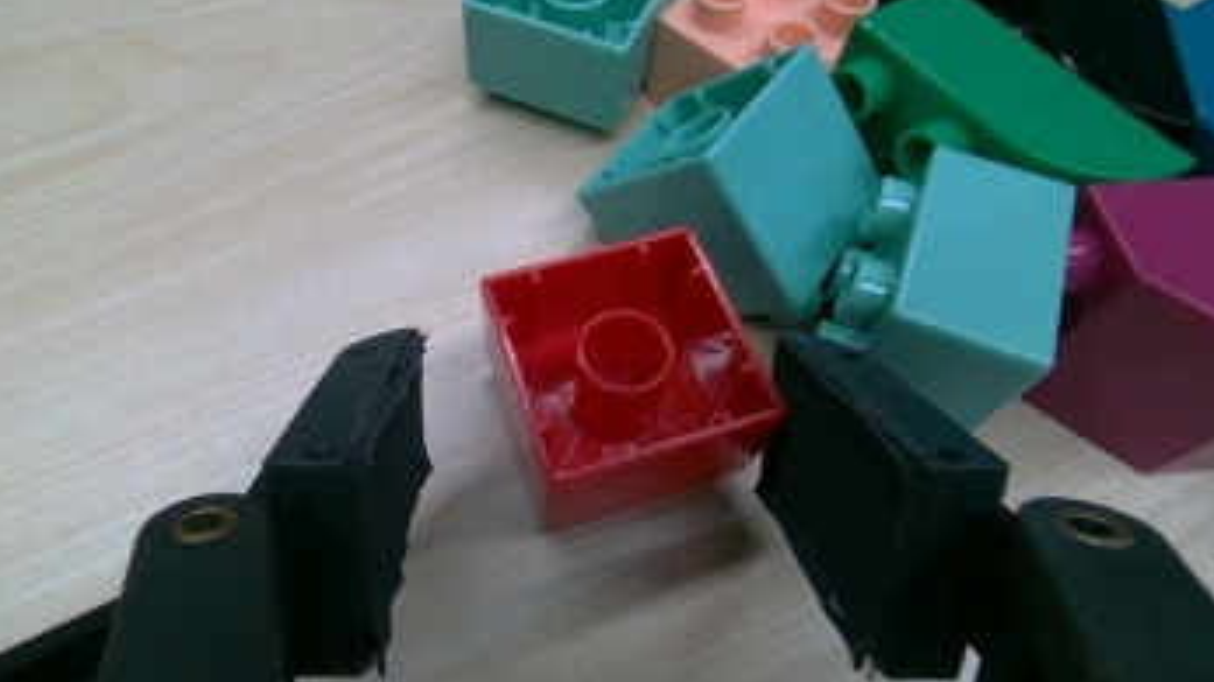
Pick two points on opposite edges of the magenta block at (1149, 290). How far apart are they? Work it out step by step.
Real size ≈ 4.2 cm
Edges: (1149, 183), (1149, 470)
Size in the image = 470 - 183 = 287 px
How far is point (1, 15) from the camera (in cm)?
17.0
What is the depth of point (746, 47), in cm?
13.4
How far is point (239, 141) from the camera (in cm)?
15.0
